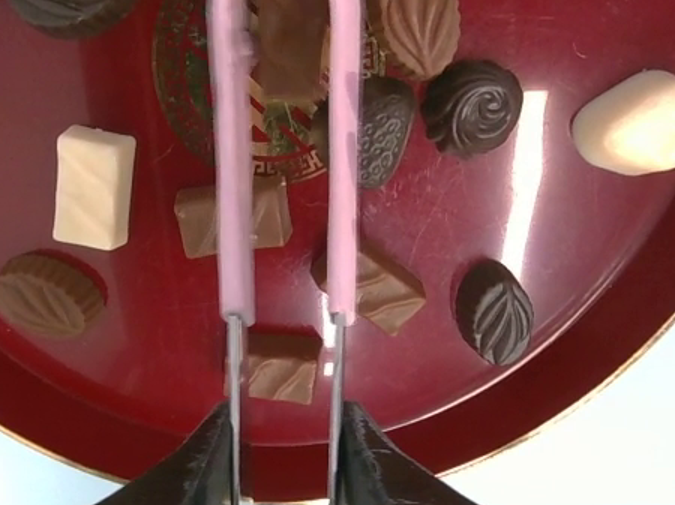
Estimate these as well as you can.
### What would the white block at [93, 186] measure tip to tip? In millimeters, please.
Approx. 36mm

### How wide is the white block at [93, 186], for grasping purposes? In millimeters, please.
Approx. 22mm

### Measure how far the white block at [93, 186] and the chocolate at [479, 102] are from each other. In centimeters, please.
Approx. 11.7cm

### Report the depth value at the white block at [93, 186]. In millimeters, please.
Approx. 178mm

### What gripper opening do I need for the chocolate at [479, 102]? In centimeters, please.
Approx. 2.9cm

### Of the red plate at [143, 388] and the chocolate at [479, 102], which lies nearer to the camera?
The chocolate

